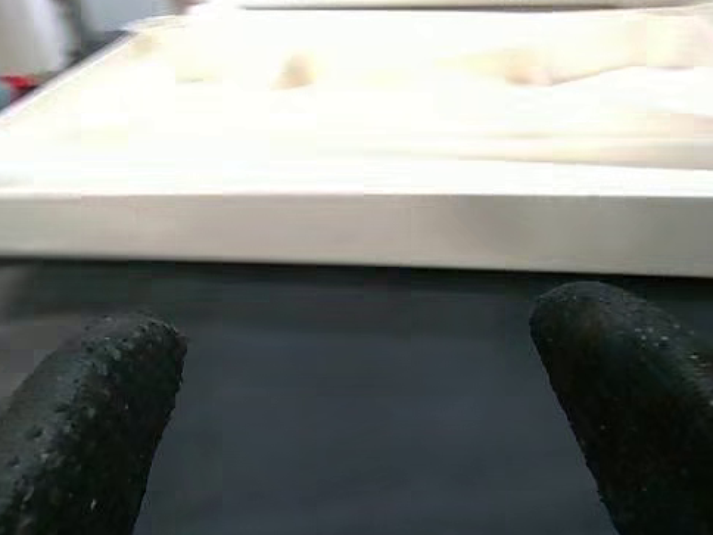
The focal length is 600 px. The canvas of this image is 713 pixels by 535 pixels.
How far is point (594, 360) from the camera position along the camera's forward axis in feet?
0.28

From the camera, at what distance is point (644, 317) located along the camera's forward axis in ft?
0.27

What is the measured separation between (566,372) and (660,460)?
0.02 meters

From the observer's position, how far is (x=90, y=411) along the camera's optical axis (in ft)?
0.22

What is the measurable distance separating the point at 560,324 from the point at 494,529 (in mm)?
113

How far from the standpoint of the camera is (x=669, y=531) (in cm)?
7.0

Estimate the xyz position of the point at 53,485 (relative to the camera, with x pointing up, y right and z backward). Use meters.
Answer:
(-0.022, -0.031, -0.060)

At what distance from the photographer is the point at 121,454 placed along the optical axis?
0.07 meters

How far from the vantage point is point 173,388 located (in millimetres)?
93

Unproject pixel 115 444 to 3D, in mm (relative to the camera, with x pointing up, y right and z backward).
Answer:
(-22, -29, -72)

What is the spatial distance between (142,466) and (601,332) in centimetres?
6.6

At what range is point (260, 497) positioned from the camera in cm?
20.0

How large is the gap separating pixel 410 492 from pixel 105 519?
0.479ft

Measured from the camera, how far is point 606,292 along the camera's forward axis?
9.2cm

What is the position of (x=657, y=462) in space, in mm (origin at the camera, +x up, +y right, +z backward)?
(-23, 35, -72)

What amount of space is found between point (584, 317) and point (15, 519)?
77mm

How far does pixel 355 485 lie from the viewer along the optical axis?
20.3 cm
